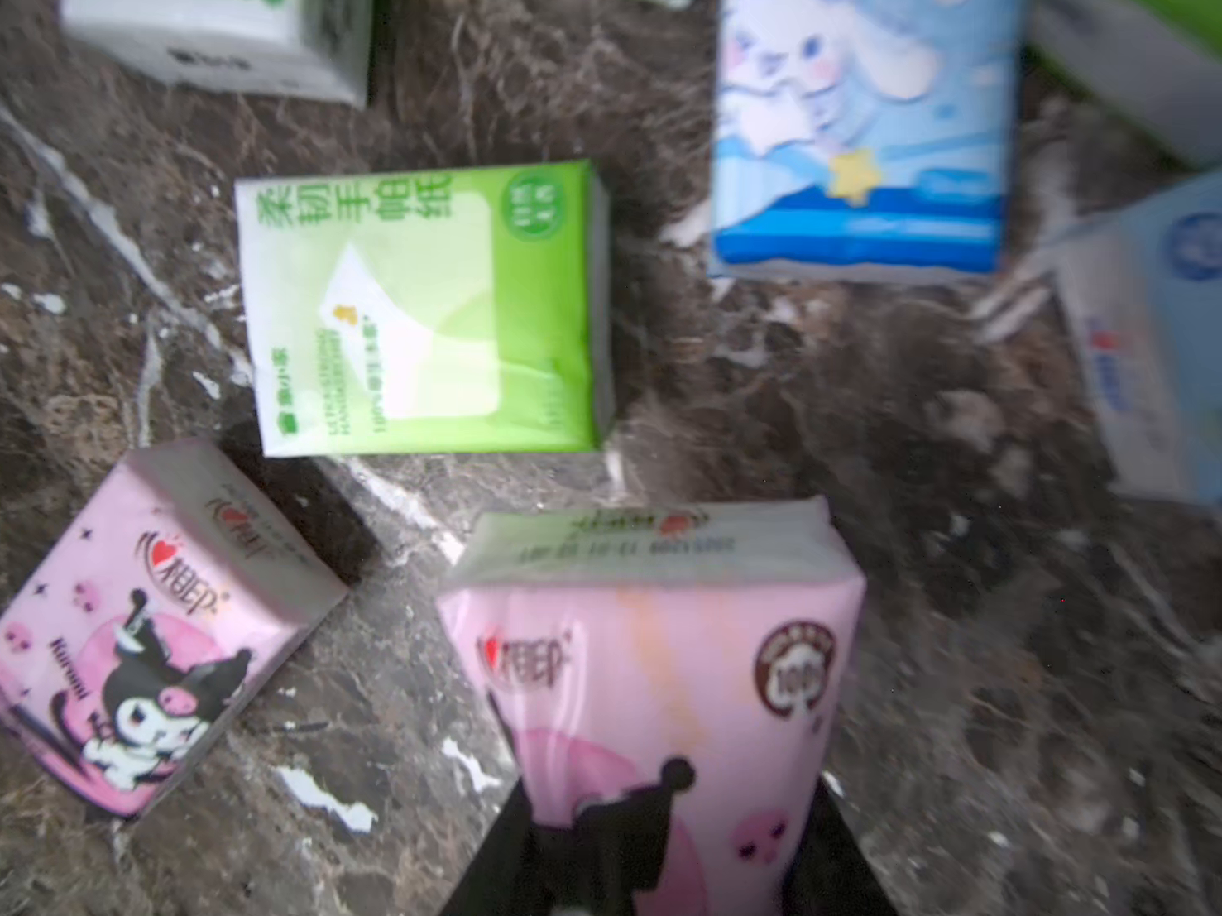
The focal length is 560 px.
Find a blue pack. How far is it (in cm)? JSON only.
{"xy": [864, 105], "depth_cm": 9.7}
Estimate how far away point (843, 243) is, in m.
0.10
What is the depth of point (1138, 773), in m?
0.13
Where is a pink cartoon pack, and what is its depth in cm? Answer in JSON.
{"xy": [132, 629], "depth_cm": 12.4}
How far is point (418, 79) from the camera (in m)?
0.13
